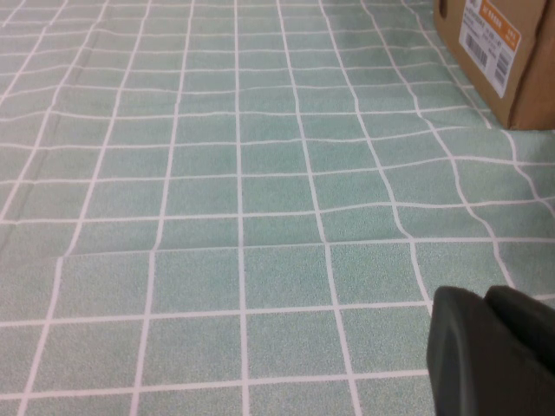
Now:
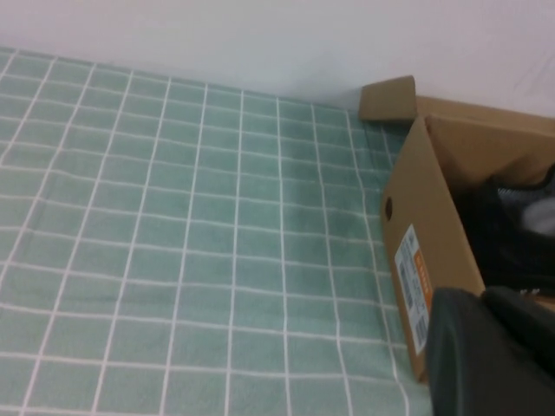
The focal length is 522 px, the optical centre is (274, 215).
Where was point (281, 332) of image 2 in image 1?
[354, 112]
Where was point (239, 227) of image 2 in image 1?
[290, 51]
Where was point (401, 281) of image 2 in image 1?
[476, 54]
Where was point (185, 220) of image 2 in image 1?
[233, 51]
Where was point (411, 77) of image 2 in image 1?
out of view
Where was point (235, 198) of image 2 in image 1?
[281, 33]
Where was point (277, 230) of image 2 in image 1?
[331, 49]
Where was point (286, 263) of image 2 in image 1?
[346, 68]
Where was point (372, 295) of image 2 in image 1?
[447, 78]
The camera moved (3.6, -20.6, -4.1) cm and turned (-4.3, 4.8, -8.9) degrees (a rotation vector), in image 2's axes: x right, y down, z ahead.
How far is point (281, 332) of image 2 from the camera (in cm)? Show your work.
In image 1: (354, 112)
Lens distortion: small
With the camera's turn undone = (354, 112) rotated by (4.3, -4.8, 8.9) degrees = (329, 82)
Parallax in y = 82 - 332 = -250 px
Pixels from centre = 82 - 215 = -133 px
Depth = (focal length × move down - pixels from centre × move ahead) / parallax = (522 × (-20.6) - (-133) × (-4.1)) / (-250) = (-10753.2 - 545.3) / (-250) = -11298.5 / (-250) = 45.2 cm
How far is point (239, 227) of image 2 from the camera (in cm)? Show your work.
In image 1: (290, 51)
Lens distortion: small
With the camera's turn undone = (290, 51) rotated by (4.3, -4.8, 8.9) degrees = (275, 8)
Parallax in y = 8 - 227 = -219 px
Pixels from centre = 8 - 215 = -207 px
Depth = (focal length × move down - pixels from centre × move ahead) / parallax = (522 × (-20.6) - (-207) × (-4.1)) / (-219) = (-10753.2 - 848.7) / (-219) = -11601.9 / (-219) = 53.0 cm
